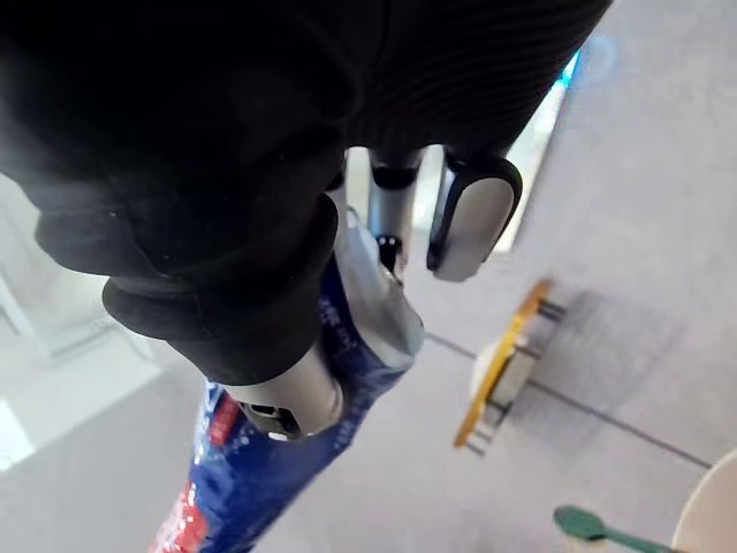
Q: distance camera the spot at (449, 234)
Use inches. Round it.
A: 4
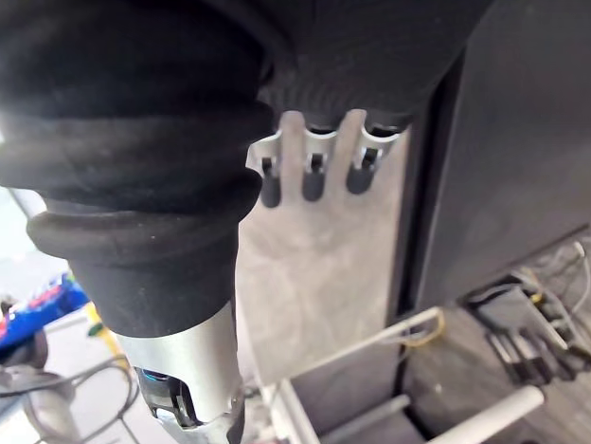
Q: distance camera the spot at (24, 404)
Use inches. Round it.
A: 10
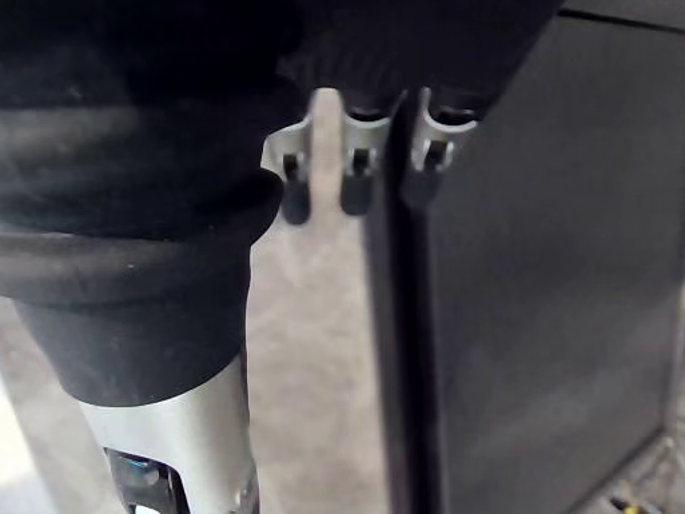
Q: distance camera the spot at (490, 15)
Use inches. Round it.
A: 3
